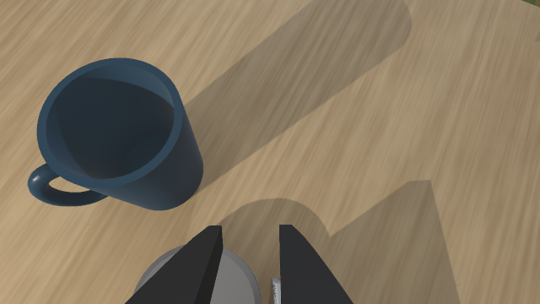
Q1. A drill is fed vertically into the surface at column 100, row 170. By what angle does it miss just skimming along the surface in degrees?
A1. approx. 3 deg

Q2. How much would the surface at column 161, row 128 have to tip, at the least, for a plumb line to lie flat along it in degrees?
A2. approx. 3 deg

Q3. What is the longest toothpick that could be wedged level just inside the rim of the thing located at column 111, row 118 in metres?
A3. approx. 0.067 metres

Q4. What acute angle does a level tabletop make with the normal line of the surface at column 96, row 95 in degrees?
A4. approx. 3 deg

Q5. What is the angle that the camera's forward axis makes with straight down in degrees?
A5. approx. 19 deg

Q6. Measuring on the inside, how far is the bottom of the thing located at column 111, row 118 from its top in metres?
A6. approx. 0.096 metres

